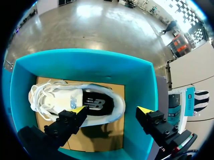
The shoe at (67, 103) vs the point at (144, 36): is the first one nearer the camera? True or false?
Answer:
True.
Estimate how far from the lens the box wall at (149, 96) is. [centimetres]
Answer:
About 13.0 centimetres.
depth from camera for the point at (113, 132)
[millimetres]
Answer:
The point at (113, 132) sits about 199 millimetres away.
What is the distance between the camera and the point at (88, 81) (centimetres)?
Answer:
Close to 21.4 centimetres.
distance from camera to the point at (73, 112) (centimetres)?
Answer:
Maybe 7.6 centimetres.
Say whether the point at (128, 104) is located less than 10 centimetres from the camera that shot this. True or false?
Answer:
False.
